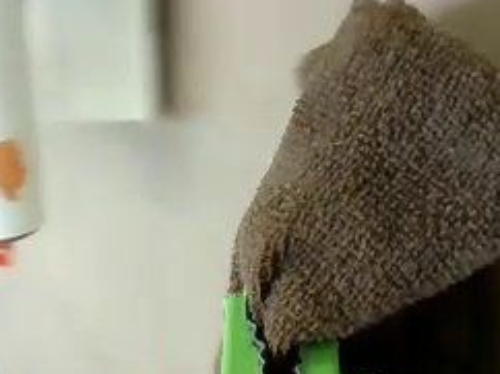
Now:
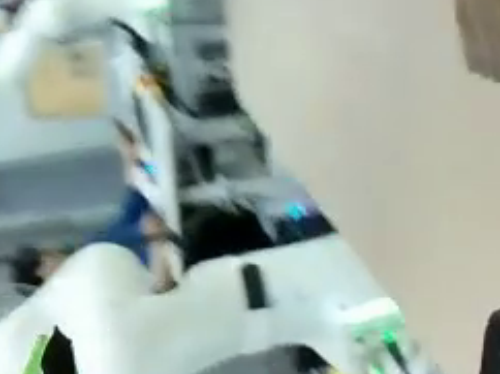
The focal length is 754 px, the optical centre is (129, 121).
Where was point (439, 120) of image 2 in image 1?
out of view
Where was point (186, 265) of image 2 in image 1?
out of view
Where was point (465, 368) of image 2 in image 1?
out of view
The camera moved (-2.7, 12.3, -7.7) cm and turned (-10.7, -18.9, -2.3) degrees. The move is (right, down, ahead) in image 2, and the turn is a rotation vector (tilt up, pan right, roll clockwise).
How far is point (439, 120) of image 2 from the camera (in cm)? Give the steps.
Same point in image 1: out of view, so can't triangulate
Estimated depth: about 41.0 cm
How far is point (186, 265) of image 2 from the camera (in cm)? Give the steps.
Same point in image 1: out of view, so can't triangulate
Estimated depth: about 238.6 cm
